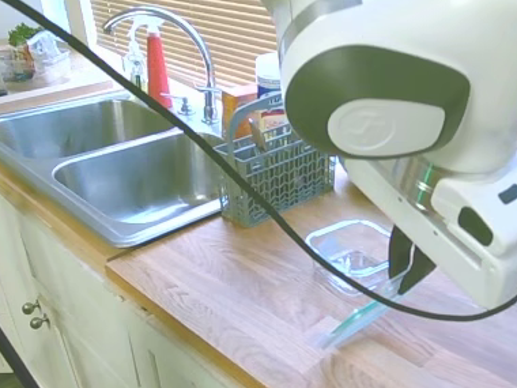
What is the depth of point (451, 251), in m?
0.45
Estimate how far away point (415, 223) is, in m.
0.47
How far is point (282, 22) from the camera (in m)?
0.36
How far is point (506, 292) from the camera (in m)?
0.42
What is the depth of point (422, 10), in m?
0.30
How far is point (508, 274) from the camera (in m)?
0.40
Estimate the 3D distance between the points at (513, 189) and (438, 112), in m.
0.11
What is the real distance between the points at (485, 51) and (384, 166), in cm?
18.3
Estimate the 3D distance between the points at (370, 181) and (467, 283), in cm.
12.9
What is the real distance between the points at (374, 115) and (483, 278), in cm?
18.6
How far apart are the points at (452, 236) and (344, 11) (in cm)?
20.9
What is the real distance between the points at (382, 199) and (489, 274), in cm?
12.4
